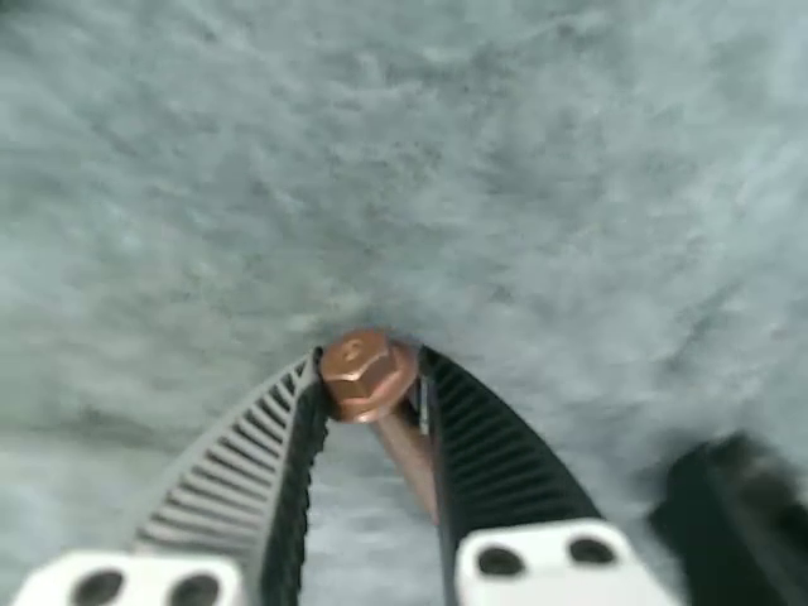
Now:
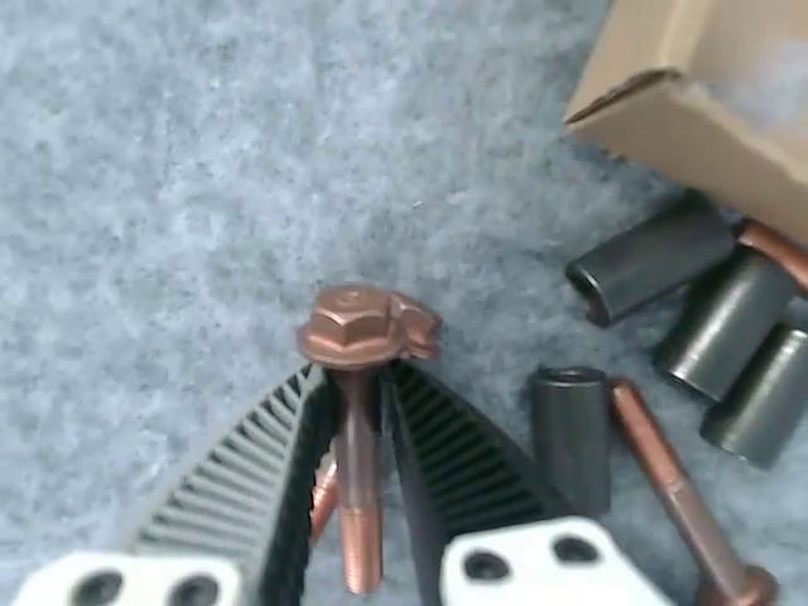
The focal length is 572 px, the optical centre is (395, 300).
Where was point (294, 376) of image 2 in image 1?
on the gripper
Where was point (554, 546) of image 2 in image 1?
on the gripper
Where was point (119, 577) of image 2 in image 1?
on the gripper
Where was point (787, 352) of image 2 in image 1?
out of view
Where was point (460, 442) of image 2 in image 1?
on the gripper
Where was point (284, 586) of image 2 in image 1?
on the gripper
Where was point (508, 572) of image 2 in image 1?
on the gripper
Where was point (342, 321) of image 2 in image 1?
moved
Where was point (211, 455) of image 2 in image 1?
on the gripper
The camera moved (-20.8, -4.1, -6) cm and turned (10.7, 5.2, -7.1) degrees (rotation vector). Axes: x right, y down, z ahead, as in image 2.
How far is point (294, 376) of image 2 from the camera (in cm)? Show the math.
Same point in image 1: it moves with the camera, so can't triangulate
Depth ≈ 11.7 cm
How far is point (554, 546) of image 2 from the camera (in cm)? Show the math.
Same point in image 1: it moves with the camera, so can't triangulate
Depth ≈ 7.4 cm
